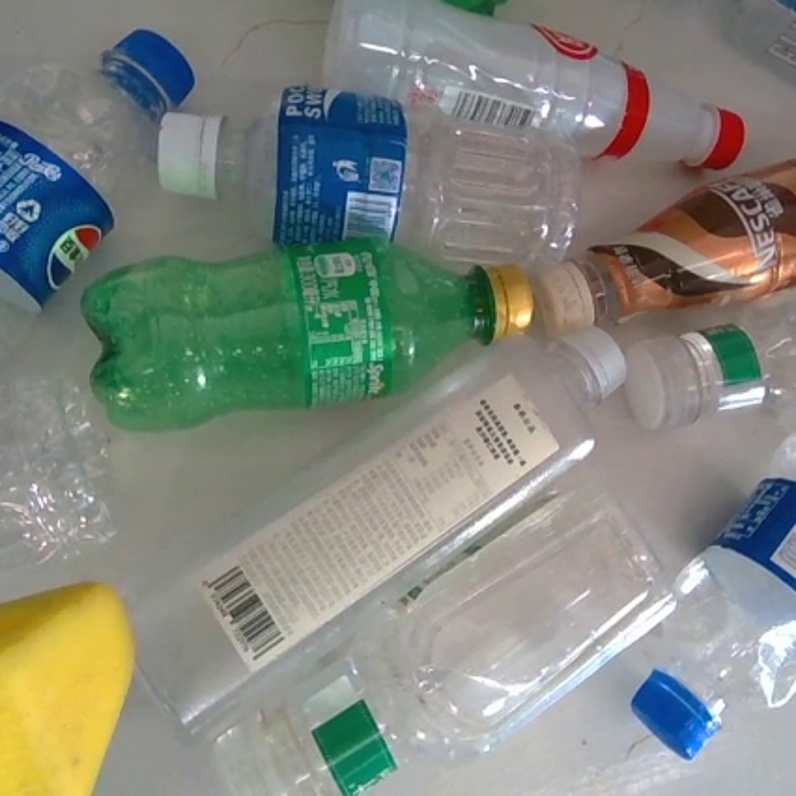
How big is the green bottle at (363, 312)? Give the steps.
True span ≈ 15.5 cm
Edges: (104, 353), (529, 286)
Apparent span = √((529 − 104)² + (353 − 286)²) = 430 px
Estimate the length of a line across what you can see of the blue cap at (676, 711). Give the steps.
True span ≈ 2.1 cm
Edges: (654, 734), (694, 695)
Apparent span = √((694 − 654)² + (734 − 695)²) = 56 px
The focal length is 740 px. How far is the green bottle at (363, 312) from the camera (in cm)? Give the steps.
Distance from the camera = focal length × true span / apparent span = 740 × 15.5 / 430 = 26.7 cm
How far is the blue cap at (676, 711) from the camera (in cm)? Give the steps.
Distance from the camera = focal length × true span / apparent span = 740 × 2.1 / 56 = 27.8 cm
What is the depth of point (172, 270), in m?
0.250
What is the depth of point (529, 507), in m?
0.263
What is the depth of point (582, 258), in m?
0.322
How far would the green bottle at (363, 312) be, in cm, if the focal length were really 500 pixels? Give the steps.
Distance from the camera = focal length × true span / apparent span = 500 × 15.5 / 430 = 18.0 cm
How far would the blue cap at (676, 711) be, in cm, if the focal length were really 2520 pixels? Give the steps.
Distance from the camera = focal length × true span / apparent span = 2520 × 2.1 / 56 = 94.5 cm
